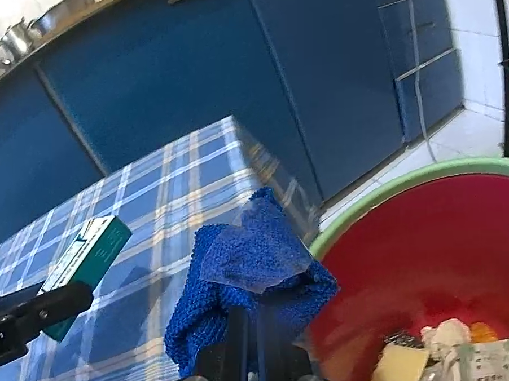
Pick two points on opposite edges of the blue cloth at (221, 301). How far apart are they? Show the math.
Actual size ≈ 6.7 cm
Endpoints: (164, 339), (303, 247)
Size in pixels = √((303 − 164)² + (339 − 247)²) = 167 px
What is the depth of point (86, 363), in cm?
22.4
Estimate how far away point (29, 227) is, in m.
0.487
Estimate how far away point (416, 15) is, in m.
0.871
